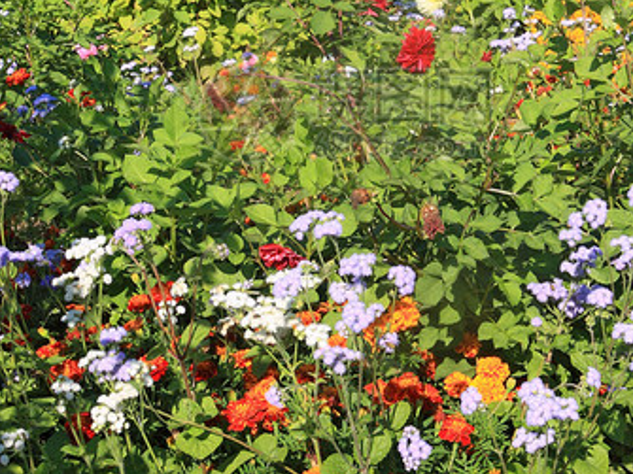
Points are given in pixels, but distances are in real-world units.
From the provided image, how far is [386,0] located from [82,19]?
1045mm

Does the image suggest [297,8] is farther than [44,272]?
Yes

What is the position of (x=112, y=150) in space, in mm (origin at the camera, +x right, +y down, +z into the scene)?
(-509, -220, 2562)

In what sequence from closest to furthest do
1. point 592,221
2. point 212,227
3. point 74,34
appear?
point 592,221 → point 212,227 → point 74,34

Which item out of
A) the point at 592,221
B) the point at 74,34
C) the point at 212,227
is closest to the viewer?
the point at 592,221

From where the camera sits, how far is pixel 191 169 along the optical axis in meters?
2.40

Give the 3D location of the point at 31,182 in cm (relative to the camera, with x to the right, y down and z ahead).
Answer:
(-78, -15, 282)

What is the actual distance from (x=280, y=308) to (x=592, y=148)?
117cm

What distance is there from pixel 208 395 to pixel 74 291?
43 cm

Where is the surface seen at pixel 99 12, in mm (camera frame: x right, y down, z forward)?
(-845, -876, 3928)

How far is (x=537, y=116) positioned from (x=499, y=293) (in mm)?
448

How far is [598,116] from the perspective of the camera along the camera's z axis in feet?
9.31

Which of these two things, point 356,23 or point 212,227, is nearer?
point 212,227

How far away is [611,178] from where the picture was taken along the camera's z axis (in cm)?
268

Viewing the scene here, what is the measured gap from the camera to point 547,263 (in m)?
2.49

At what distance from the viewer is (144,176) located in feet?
7.45

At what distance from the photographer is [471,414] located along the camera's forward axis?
2.08 metres

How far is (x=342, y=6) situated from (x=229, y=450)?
1.52 m

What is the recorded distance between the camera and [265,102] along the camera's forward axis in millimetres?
3245

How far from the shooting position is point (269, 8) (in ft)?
12.7

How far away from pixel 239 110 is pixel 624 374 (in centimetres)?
168

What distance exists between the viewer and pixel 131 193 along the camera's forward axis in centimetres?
241

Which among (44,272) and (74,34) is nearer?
(44,272)
